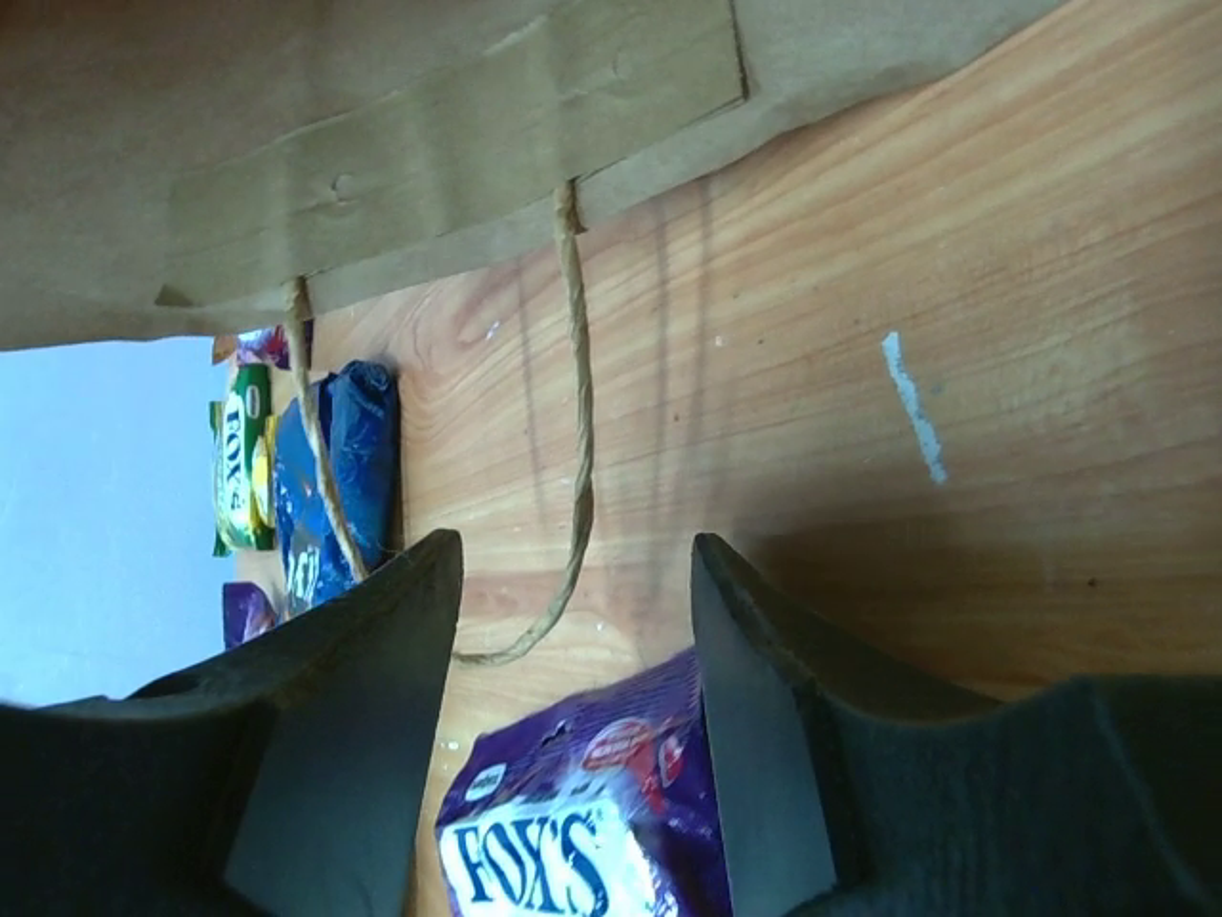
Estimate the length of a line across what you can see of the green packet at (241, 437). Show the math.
Real size: about 13.4 cm
Edge pixels: (240, 367), (243, 547)
Size in pixels = sqrt((243 - 240)^2 + (547 - 367)^2) = 180 px
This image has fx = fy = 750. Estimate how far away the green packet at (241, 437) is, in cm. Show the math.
Depth = focal length * real size / size in pixels = 750 * 13.4 / 180 = 55.8 cm
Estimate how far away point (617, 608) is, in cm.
18.7
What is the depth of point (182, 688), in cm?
7.3
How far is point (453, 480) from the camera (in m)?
0.273
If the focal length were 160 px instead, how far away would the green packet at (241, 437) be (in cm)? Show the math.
Depth = focal length * real size / size in pixels = 160 * 13.4 / 180 = 11.9 cm
